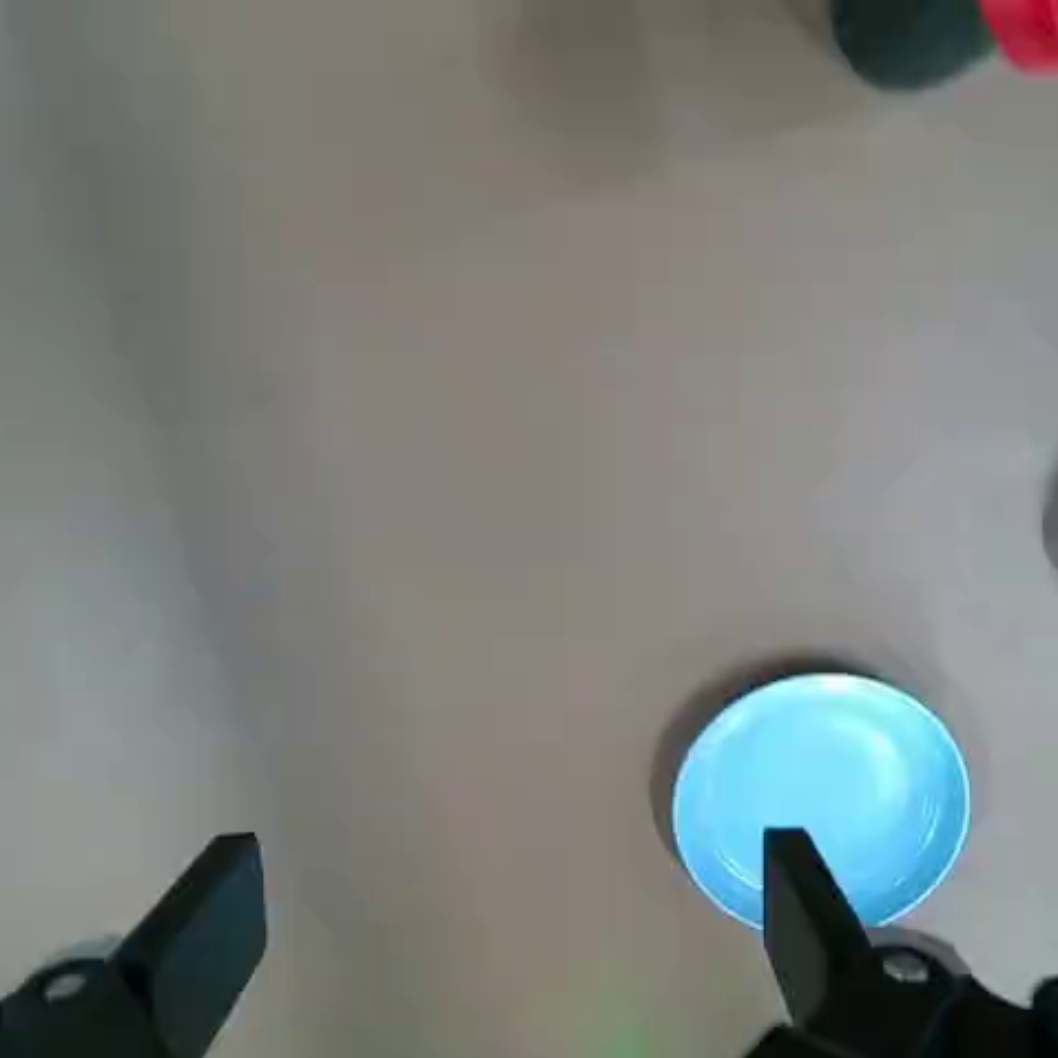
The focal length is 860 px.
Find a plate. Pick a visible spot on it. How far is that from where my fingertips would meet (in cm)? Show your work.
Where the fingertips would meet: at (520, 835), depth ≈ 15.6 cm
Plate: at (842, 758), depth ≈ 58.2 cm
Ahead = object depth - fingertip depth = 58.2 - 15.6 = 42.6 cm
Right of the fingertips ≈ 19.6 cm
Down from the fingertips ≈ 9.7 cm
Straight-line distance = √(ahead² + right² + down²) = √(42.6² + 19.6² + 9.7²) = 47.9 cm
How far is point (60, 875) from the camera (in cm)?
63.7
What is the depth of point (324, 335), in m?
0.544
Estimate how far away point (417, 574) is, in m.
0.574
